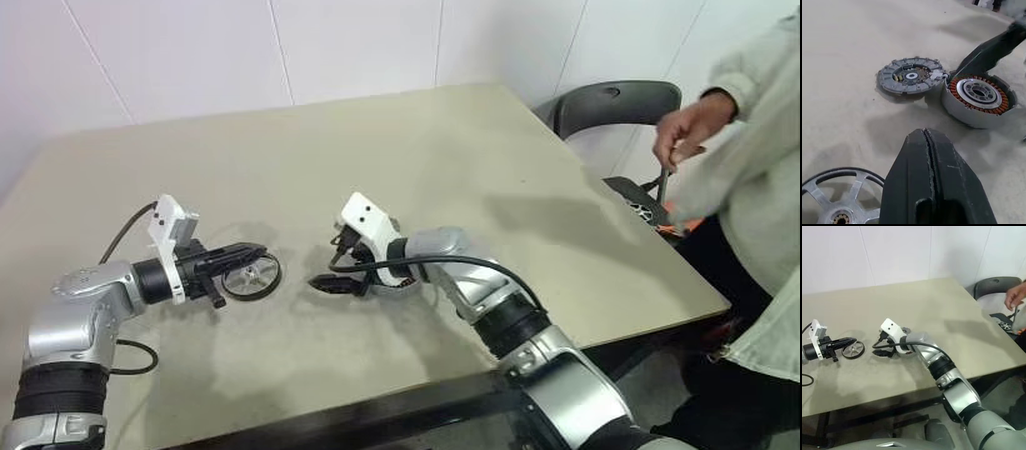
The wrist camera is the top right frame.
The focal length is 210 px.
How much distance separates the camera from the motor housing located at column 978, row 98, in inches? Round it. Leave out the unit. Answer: 9
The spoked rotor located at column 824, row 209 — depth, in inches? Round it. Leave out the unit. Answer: 5
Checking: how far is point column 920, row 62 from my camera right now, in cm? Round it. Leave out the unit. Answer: 29
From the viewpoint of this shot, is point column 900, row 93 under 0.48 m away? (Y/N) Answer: Y
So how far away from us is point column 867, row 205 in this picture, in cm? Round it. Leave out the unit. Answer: 15
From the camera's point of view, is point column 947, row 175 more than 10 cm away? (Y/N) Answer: N
